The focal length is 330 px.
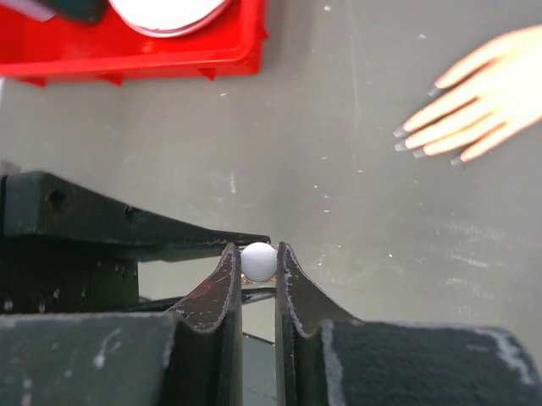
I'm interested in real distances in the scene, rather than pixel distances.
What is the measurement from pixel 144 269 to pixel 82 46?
13.62 inches

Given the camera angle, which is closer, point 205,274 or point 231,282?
point 231,282

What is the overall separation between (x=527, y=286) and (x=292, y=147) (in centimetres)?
27.9

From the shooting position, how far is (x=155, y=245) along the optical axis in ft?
0.470

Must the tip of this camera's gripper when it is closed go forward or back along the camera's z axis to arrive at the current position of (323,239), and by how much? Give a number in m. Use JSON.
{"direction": "forward", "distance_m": 0.231}

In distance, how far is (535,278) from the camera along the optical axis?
0.318 m

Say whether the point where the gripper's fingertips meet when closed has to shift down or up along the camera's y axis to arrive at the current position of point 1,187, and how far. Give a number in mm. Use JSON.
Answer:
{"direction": "up", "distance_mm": 26}

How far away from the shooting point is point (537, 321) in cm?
31.6

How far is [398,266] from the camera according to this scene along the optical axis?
355mm

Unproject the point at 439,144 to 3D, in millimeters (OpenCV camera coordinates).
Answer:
(173, -63, 338)

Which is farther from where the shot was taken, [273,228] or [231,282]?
[273,228]

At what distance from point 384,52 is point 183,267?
355mm

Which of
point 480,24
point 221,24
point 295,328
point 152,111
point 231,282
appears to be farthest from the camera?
point 152,111

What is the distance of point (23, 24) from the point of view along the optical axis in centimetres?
51.5

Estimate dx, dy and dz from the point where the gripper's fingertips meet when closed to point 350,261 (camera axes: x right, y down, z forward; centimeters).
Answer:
(9.2, 4.2, 22.1)

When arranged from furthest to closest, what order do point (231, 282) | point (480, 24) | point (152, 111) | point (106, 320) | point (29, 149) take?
1. point (29, 149)
2. point (152, 111)
3. point (480, 24)
4. point (231, 282)
5. point (106, 320)

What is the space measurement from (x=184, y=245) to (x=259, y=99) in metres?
0.298

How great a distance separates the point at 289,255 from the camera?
0.129 meters

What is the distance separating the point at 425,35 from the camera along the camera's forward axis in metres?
0.355

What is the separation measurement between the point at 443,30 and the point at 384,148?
139 mm

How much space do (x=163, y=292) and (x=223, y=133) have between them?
8.83 inches

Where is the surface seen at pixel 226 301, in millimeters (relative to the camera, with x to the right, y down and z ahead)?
(-11, 25, 86)

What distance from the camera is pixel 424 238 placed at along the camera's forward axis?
349 millimetres

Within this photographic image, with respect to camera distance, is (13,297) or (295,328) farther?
(13,297)

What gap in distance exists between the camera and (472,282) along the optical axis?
13.15 inches

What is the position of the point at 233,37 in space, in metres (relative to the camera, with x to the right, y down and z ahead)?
(-0.048, -0.214, 0.419)

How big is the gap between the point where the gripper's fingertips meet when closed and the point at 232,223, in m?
0.269
